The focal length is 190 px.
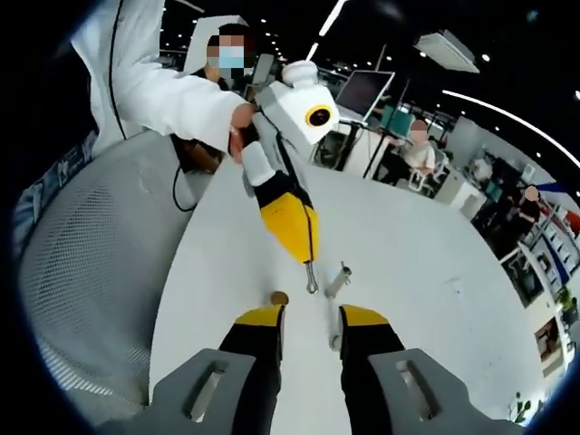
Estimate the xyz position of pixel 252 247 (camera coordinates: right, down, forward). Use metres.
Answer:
(-0.077, 0.041, 0.300)

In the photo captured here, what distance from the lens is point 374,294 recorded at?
287 mm

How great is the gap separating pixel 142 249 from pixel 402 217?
2.052 ft

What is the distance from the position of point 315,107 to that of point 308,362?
27.7 centimetres

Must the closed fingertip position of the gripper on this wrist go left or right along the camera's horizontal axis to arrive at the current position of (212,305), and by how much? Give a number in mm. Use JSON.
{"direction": "left", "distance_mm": 116}

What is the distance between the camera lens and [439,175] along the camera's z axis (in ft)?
9.056

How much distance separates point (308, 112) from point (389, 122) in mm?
1824

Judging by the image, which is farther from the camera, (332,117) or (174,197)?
(174,197)

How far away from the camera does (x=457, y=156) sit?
353.6 centimetres

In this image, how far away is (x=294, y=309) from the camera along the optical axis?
0.239 m

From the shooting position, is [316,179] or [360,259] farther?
[316,179]

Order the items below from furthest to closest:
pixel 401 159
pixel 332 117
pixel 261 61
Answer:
pixel 261 61 > pixel 401 159 > pixel 332 117

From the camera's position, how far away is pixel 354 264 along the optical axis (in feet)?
1.084

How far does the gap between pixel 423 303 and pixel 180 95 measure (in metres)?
0.519

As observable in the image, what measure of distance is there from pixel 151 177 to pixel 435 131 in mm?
5667

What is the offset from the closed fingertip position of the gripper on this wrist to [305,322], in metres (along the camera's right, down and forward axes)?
(0.003, 0.069, 0.103)

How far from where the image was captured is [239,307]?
8.68 inches

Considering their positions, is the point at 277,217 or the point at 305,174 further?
the point at 305,174

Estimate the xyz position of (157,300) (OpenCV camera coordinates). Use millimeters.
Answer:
(-222, 121, 219)

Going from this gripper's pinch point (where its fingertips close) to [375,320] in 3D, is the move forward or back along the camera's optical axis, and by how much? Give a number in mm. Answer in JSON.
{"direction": "back", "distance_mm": 41}

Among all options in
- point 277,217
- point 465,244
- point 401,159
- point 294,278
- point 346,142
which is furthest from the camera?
point 401,159

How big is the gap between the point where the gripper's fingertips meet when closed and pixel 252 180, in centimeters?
10.0

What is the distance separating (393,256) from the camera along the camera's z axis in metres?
0.373

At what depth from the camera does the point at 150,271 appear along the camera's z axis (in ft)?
0.737

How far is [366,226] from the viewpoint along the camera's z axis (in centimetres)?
43.0

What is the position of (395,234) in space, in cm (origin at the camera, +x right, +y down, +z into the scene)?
(23.6, 3.0, 44.0)

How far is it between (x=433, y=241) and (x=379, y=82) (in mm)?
603
